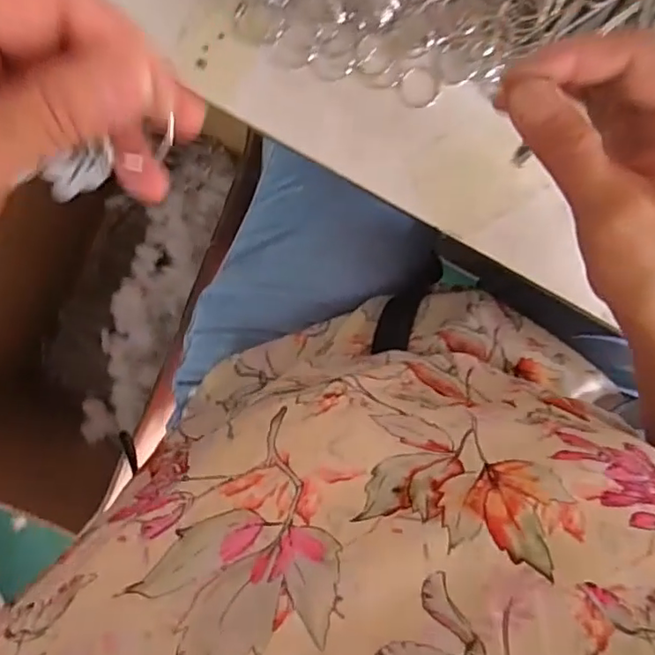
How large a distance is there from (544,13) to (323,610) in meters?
0.332

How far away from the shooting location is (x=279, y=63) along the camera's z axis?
1.134 ft

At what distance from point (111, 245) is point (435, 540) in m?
0.964

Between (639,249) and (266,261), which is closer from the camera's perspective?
(639,249)

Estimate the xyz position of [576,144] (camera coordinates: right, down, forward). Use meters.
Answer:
(0.087, -0.065, 0.203)

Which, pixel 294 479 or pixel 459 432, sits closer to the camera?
pixel 294 479

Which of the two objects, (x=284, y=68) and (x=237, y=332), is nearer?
(x=284, y=68)

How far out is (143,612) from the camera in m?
0.177

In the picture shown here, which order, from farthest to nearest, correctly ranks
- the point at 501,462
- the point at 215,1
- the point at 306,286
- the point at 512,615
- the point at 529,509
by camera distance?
the point at 306,286 → the point at 215,1 → the point at 501,462 → the point at 529,509 → the point at 512,615

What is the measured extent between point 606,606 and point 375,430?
94mm

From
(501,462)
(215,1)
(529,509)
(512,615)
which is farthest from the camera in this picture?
(215,1)

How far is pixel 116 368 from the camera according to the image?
91.4 cm

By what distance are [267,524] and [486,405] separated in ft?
0.372

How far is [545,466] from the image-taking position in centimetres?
21.7

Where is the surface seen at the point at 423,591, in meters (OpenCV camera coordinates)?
(0.030, 0.083, 0.180)

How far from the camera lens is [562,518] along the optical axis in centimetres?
20.3

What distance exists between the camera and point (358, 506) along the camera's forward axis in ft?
0.665

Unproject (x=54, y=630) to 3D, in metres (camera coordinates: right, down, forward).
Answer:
(-0.087, 0.096, 0.177)

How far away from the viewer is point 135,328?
0.921 m

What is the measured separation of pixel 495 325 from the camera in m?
0.397

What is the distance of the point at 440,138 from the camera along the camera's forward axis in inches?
14.12

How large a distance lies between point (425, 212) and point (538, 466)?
19.2 centimetres

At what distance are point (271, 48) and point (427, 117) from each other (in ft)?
0.344
